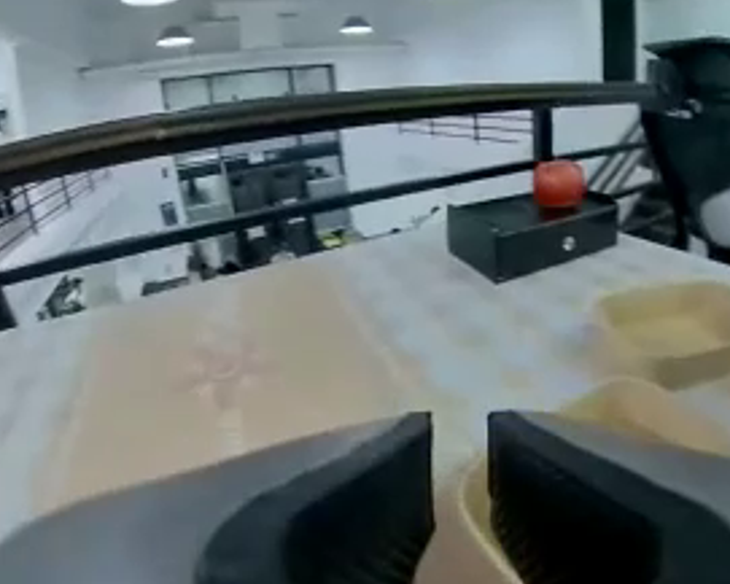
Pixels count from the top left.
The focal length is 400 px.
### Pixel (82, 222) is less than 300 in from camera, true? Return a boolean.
true

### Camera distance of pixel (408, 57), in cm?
661.2 cm

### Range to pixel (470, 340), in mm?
424 mm

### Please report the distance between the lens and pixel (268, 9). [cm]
522.0 cm

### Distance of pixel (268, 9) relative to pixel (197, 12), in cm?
102.0 cm

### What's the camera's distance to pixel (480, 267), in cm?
55.0 cm

